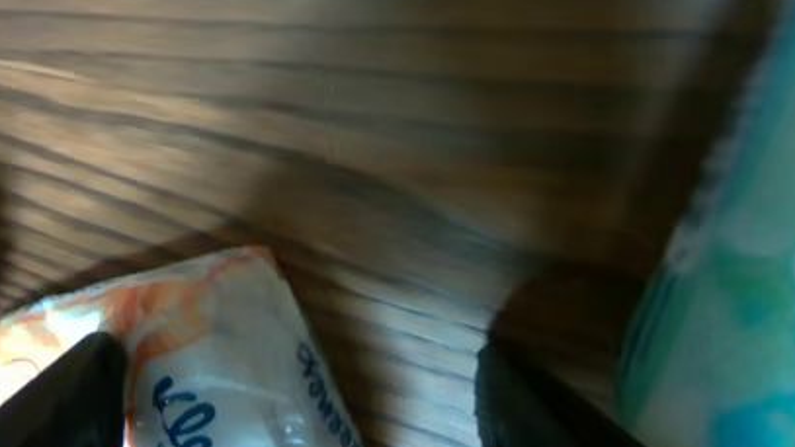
**Question:** What is the full left/right, up/down, forward/back move of the jaws toward the teal packet at <786, 365>? Answer in a sentence.
**Answer:** Along the gripper's own axes, the teal packet at <786, 365> is offset from the fingertips by 1.8 in to the right, 1.0 in up and 1.0 in back.

